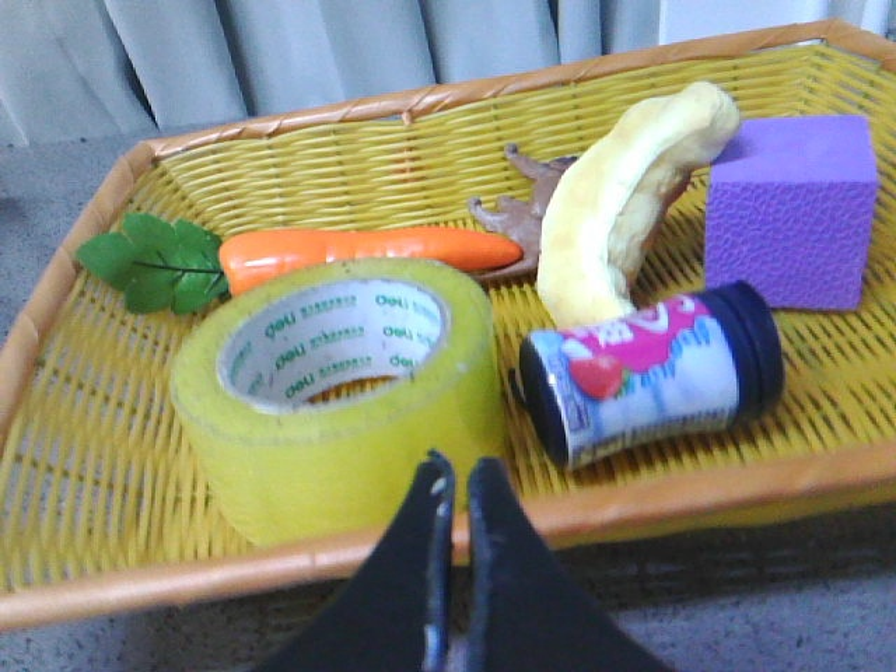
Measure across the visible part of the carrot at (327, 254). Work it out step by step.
True span ≈ 13.6 cm
Opposite edges: (221, 265), (505, 237)
Span in the image = sqrt((505 - 221)^2 + (265 - 237)^2) = 285 px
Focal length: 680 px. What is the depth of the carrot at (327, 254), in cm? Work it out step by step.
Depth = focal length * true span / span in the image = 680 * 13.6 / 285 = 32.4 cm
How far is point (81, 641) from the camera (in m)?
0.228
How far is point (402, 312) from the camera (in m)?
0.274
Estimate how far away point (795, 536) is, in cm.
22.7
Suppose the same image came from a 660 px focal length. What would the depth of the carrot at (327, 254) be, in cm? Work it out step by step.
Depth = focal length * true span / span in the image = 660 * 13.6 / 285 = 31.5 cm
